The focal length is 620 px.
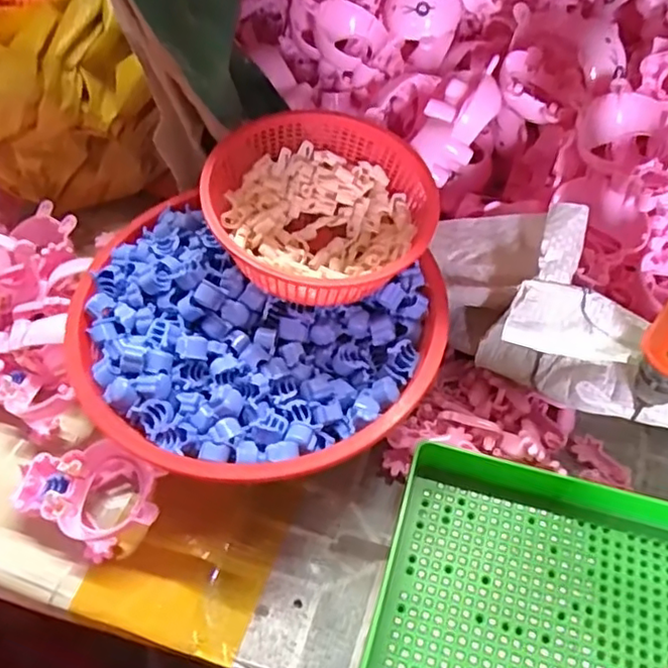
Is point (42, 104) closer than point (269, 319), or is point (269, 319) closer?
point (269, 319)

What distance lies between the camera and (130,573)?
0.37 m

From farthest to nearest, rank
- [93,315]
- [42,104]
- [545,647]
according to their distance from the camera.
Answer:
[42,104]
[93,315]
[545,647]

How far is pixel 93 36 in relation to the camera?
46.1 cm

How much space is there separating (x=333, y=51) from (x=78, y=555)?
1.252ft

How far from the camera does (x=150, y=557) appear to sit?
1.222ft

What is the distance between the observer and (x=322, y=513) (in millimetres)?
388

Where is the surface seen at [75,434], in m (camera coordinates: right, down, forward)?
(-0.175, 0.068, 0.423)

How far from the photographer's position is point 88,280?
1.297ft

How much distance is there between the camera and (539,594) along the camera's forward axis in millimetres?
346

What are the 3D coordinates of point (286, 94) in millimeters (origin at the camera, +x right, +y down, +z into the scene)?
(-34, -170, 444)

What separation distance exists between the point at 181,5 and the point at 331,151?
4.84 inches

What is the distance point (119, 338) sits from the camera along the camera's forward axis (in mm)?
374

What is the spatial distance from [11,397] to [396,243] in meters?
0.27

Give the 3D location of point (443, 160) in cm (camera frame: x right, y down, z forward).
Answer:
(7.4, -11.6, 42.0)

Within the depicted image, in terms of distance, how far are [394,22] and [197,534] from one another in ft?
1.30

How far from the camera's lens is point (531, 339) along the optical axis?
35.1cm

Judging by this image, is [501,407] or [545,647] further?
[501,407]

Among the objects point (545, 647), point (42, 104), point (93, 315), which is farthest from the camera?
point (42, 104)

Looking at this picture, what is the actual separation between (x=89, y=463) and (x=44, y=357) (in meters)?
0.10

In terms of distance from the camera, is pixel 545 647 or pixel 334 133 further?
pixel 334 133

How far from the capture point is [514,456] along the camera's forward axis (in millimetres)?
388

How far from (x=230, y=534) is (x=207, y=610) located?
45mm
